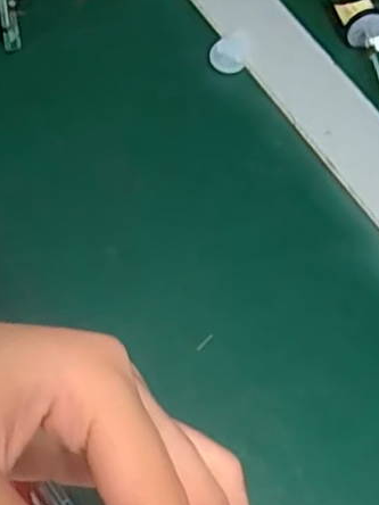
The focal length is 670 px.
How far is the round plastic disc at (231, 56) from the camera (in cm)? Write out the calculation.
Opposite edges: (231, 33), (230, 75)
Physical size ≈ 2.6 cm
Apparent size = √((231 - 230)² + (75 - 33)²) = 42 px
Depth = focal length × physical size / apparent size = 670 × 2.6 / 42 = 41.5 cm
